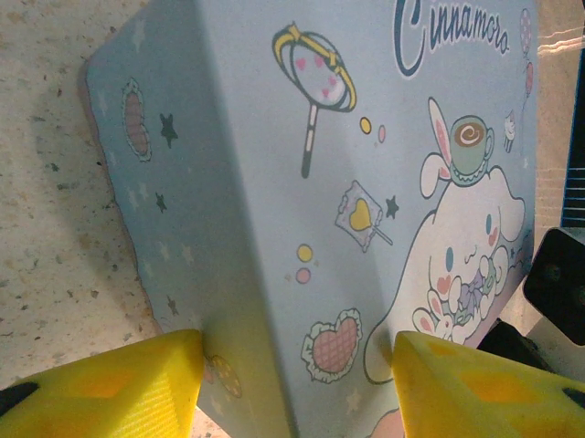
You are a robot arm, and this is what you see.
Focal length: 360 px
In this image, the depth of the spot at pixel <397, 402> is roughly 96 millimetres.
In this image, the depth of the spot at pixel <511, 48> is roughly 132 millimetres.
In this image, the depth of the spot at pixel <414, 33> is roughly 85 millimetres.
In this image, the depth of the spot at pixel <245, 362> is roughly 75 millimetres.
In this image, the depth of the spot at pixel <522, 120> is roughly 148 millimetres.
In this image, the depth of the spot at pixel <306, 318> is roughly 68 millimetres.
